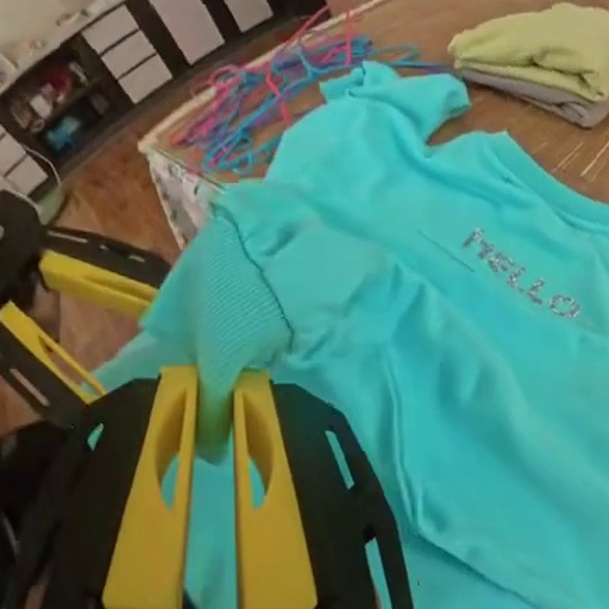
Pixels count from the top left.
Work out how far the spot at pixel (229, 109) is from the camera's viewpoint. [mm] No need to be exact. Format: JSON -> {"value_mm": 699}
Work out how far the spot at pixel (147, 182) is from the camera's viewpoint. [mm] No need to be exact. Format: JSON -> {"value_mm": 1926}
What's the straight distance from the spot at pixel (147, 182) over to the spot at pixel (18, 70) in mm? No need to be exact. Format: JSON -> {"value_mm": 1303}
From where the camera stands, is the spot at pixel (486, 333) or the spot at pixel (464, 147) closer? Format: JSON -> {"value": "spot at pixel (486, 333)"}
